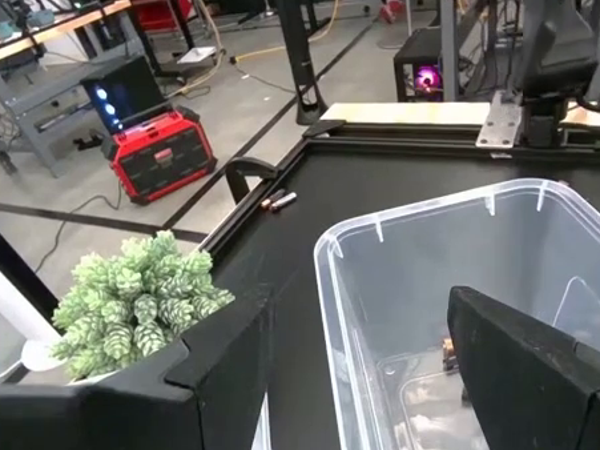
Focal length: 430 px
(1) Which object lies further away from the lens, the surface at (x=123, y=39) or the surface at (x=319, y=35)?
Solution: surface at (x=319, y=35)
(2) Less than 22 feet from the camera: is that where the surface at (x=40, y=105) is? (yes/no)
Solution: yes
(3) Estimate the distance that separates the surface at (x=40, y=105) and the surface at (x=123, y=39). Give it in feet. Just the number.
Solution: 2.9
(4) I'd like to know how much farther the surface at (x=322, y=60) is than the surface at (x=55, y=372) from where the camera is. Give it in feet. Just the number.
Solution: 6.9
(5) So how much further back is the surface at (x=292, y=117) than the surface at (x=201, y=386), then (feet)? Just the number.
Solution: 9.6
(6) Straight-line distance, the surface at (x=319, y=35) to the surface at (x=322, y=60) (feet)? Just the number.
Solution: 2.6
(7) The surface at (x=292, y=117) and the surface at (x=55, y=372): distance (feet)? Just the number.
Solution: 6.8
